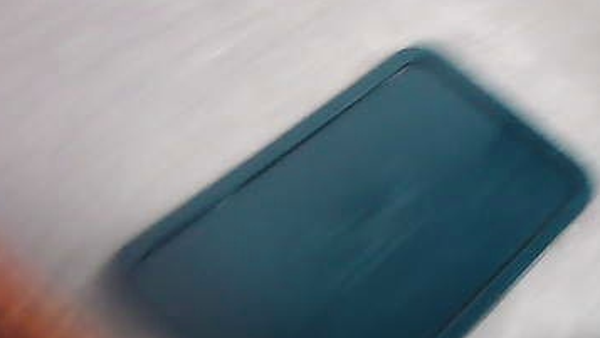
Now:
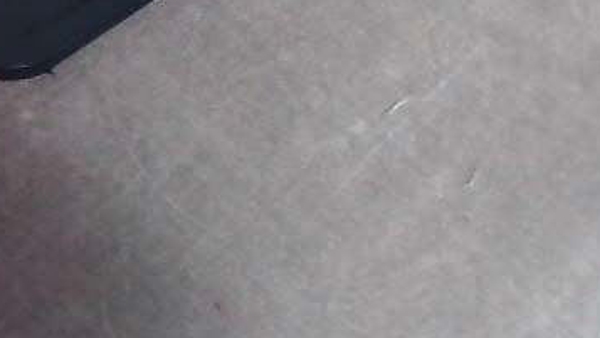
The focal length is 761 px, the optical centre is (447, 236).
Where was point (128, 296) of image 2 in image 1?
out of view
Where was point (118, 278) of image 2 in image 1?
out of view
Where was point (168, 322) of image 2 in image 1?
out of view
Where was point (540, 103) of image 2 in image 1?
out of view
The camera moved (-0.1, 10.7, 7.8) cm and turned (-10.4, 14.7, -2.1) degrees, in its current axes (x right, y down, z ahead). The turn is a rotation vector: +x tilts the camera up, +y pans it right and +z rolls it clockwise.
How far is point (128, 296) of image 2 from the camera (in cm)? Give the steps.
Same point in image 1: out of view, so can't triangulate
Estimated depth ≈ 28.0 cm
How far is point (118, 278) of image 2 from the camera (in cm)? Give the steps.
Same point in image 1: out of view, so can't triangulate
Estimated depth ≈ 28.0 cm
